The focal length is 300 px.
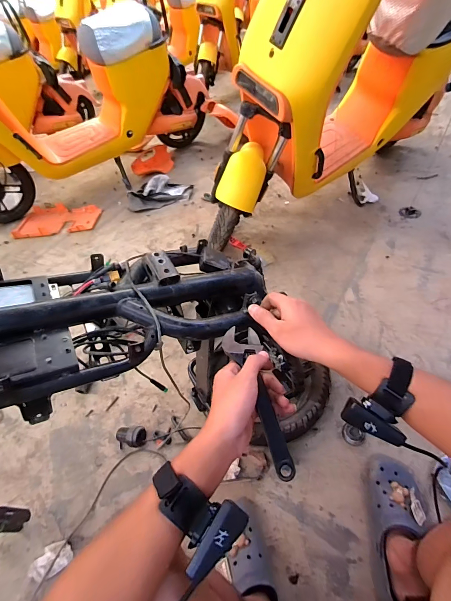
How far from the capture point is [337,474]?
0.701 meters

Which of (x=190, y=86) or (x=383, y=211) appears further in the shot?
(x=190, y=86)

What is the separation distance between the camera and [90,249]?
1365mm

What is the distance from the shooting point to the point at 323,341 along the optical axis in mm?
382

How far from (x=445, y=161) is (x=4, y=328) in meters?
1.999

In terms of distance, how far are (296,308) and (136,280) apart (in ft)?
0.835

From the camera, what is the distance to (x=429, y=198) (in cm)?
135.5

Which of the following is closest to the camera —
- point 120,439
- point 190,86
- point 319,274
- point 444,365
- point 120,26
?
point 120,439

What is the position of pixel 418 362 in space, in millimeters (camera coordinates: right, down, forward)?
(561, 182, 874)

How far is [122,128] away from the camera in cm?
157.6

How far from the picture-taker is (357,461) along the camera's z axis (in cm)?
70.8

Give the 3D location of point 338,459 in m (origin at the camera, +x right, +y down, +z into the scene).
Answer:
(0.272, 0.381, 0.718)

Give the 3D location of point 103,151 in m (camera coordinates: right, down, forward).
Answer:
(-0.645, -0.790, 1.596)

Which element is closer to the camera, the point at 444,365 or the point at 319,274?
the point at 444,365

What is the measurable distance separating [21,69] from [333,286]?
203.2cm

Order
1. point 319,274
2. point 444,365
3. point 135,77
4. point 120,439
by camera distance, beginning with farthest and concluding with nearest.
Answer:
point 135,77 > point 319,274 > point 444,365 > point 120,439

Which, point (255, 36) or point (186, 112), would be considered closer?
point (255, 36)

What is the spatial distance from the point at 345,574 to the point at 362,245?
1.013 m

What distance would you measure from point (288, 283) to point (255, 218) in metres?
0.434

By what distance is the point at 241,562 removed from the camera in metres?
0.560

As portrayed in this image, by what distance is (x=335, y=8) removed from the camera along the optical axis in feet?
2.154

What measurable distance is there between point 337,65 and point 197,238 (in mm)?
785

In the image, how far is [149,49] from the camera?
4.637ft
